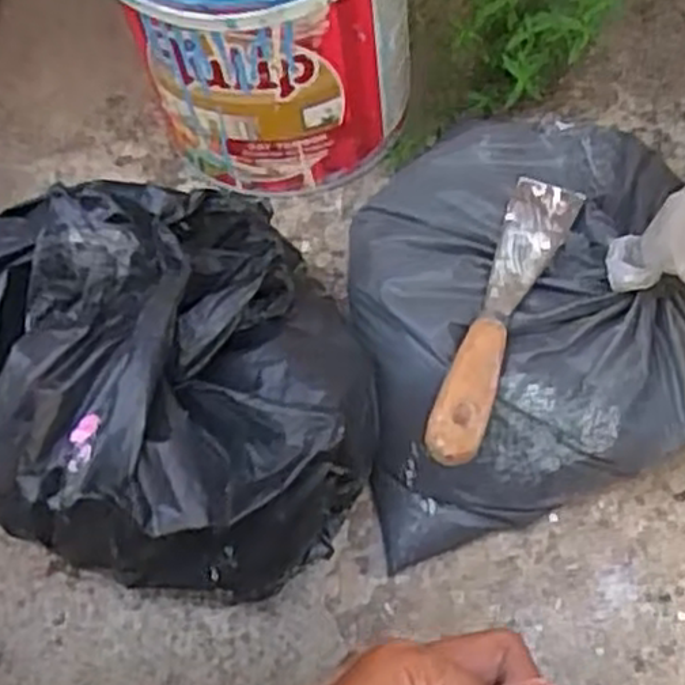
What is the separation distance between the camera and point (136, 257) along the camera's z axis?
0.484 m

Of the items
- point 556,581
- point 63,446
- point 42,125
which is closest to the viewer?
point 63,446

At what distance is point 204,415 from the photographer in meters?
0.476

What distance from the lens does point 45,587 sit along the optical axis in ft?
1.759

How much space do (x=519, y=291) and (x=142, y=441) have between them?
0.203 meters

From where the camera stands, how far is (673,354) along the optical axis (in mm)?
480

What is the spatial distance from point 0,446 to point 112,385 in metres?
0.058

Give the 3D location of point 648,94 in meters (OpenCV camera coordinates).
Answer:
(0.221, -0.179, 0.663)

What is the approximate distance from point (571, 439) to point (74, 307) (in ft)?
0.828

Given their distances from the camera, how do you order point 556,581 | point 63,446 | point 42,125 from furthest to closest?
point 42,125 → point 556,581 → point 63,446

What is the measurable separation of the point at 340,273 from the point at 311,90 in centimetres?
11.8

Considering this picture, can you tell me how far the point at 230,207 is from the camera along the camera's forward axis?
492 mm

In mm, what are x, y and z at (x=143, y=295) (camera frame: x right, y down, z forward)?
(-98, -25, 491)

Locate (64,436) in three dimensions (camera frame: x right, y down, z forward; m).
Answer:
(-0.125, 0.041, 0.459)

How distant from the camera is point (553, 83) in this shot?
2.216ft

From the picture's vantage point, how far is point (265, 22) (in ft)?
1.619

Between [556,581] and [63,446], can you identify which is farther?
[556,581]

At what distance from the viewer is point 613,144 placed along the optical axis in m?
0.539

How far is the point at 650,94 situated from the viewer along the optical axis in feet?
2.174

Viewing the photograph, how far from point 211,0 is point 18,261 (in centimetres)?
16.5

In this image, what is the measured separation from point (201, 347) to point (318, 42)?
18.8cm
